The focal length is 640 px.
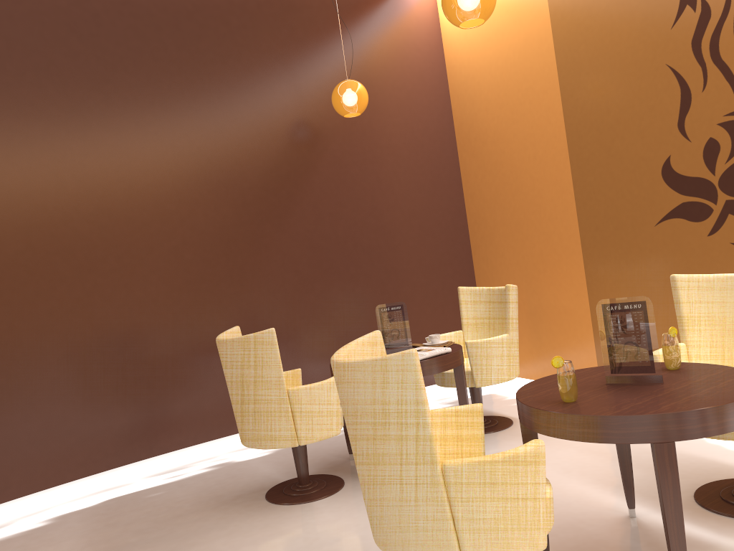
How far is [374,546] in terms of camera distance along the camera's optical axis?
291 cm

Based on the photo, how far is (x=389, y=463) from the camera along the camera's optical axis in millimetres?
1905

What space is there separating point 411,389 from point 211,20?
437cm

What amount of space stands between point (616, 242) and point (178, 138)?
338cm

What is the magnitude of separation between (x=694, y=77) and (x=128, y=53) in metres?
3.92

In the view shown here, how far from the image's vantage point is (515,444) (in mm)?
4121

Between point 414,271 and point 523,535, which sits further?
point 414,271

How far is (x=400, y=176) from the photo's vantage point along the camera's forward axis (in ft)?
19.4

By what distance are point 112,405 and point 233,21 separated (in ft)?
10.5

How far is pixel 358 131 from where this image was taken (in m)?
5.75

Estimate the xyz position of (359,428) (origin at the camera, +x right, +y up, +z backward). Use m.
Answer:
(-0.02, -0.48, -1.98)

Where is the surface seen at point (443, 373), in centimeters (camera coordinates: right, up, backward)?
(54, -69, -451)

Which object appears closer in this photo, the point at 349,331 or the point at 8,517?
the point at 8,517

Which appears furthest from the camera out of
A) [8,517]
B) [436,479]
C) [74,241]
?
[74,241]

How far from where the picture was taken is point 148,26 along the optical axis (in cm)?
491

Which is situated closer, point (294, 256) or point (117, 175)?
point (117, 175)

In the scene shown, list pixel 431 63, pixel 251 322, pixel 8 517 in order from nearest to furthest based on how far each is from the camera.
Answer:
pixel 8 517, pixel 251 322, pixel 431 63

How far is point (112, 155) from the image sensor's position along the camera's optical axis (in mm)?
4697

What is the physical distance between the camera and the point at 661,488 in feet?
6.64

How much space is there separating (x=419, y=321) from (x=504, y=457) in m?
4.08

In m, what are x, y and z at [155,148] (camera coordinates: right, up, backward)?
(-1.62, 0.97, -4.88)

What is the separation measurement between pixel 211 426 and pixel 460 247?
281 cm

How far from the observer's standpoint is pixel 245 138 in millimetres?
5270
